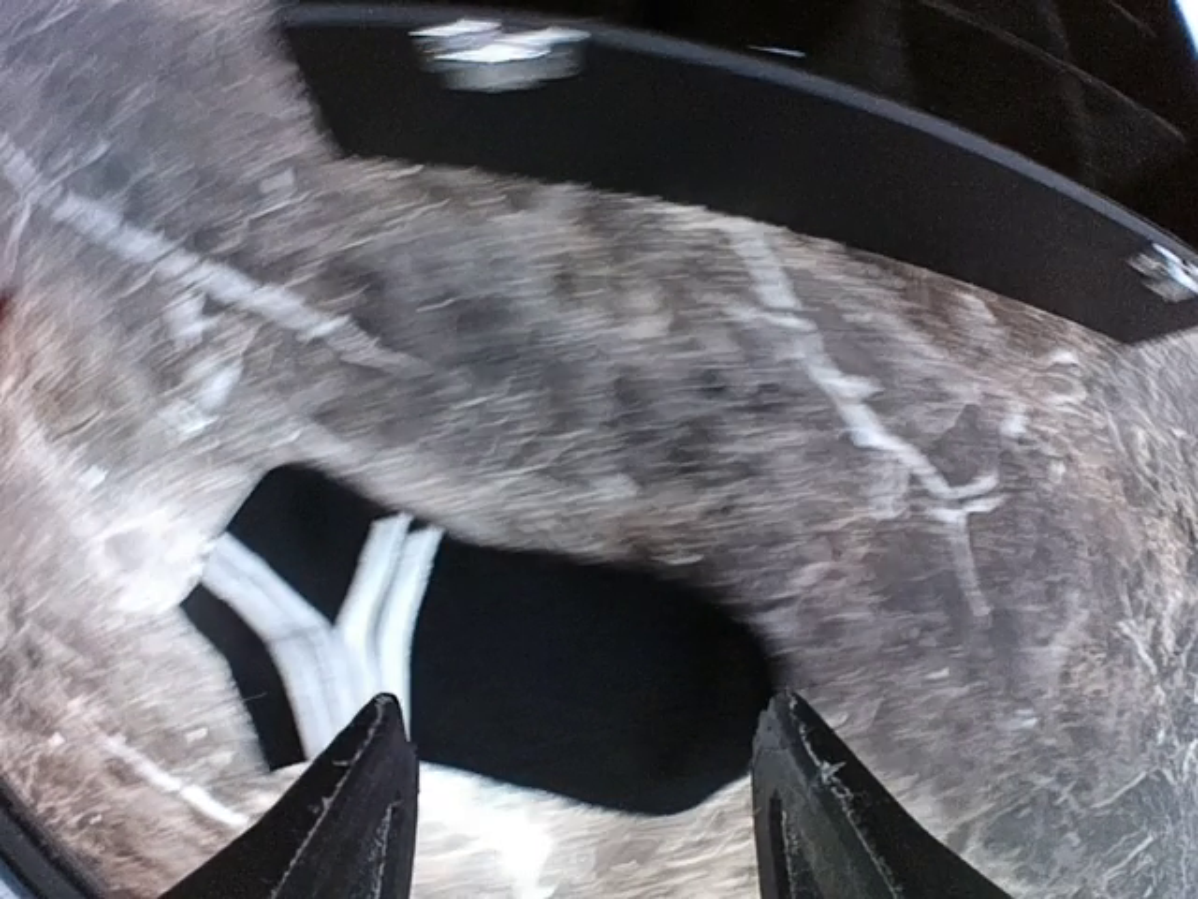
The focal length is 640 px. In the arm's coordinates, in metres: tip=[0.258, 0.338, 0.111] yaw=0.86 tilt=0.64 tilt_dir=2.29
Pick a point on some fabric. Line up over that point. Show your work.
Fabric: pixel (596, 684)
Going straight down, the gripper lands at: (553, 677)
Offset right in the image ≈ 0.013 m
Offset up in the image ≈ -0.003 m
Image right, in the arm's axes = (cos(yaw), sin(yaw)) = (cos(0.86), sin(0.86)) = (0.652, 0.758)
Image up, in the arm's axes = (-sin(yaw), cos(yaw)) = (-0.758, 0.652)
Move = offset right · image right + offset up · image up = 0.013 · (0.652, 0.758) + (-0.003) · (-0.758, 0.652) = (0.011, 0.008) m
New position = tip + move = (0.258, 0.338) + (0.011, 0.008) = (0.269, 0.346) m
Distance to move = √(0.011² + 0.008²) = 0.014 m
Lined up before moving (within 0.02 m)? 0.014 < 0.02, so yes
